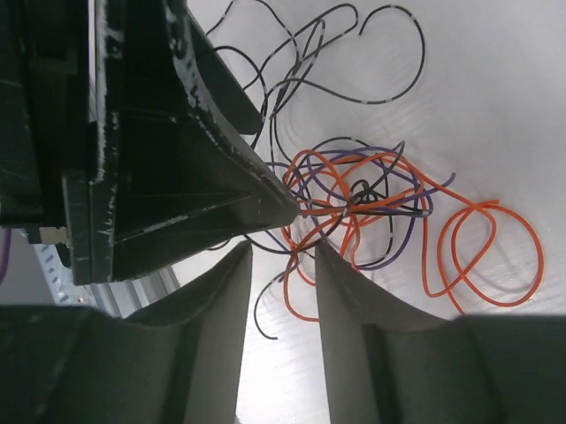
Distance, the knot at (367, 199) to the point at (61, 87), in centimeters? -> ~15.8 centimeters
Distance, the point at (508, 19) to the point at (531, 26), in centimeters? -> ~1.1 centimeters
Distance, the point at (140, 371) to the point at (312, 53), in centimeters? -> ~20.1 centimeters
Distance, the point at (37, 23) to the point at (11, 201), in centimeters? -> ~4.8 centimeters
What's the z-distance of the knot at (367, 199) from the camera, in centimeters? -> ~20.0 centimeters
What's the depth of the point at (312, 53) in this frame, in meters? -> ~0.206 meters
